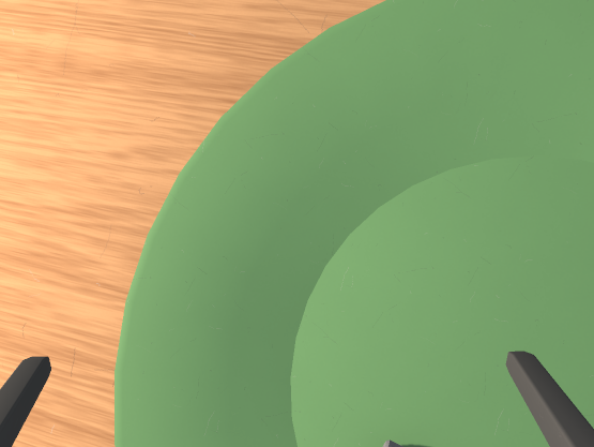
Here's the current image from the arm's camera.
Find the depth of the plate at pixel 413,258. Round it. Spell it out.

Seven inches.

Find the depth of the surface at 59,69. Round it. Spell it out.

Nine inches.

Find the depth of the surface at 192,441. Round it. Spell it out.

Seven inches.

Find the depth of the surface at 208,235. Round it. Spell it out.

Seven inches.

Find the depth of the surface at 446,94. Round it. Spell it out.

Seven inches.

